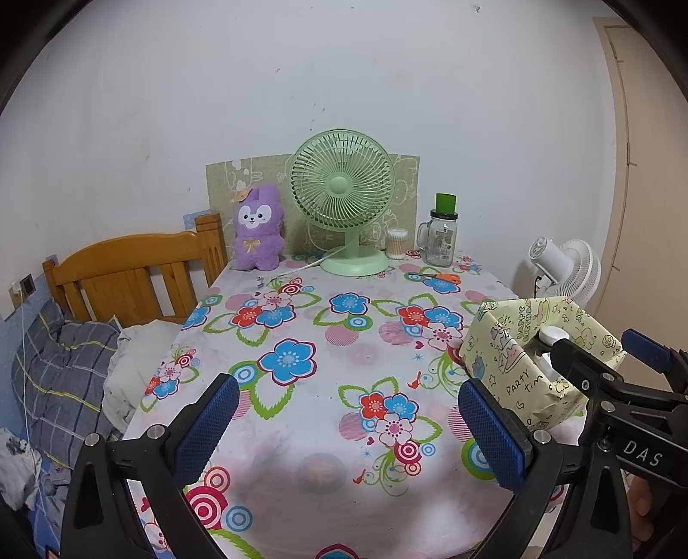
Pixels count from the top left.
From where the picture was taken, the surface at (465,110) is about 22.6 inches away.
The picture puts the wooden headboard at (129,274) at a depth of 25.8 inches.
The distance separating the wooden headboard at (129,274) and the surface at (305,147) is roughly 27.9 inches.
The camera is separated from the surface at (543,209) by 29.2 inches.
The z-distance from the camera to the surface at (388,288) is 21.7 inches.
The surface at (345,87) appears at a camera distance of 20.9 inches.
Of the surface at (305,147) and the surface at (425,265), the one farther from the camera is the surface at (425,265).
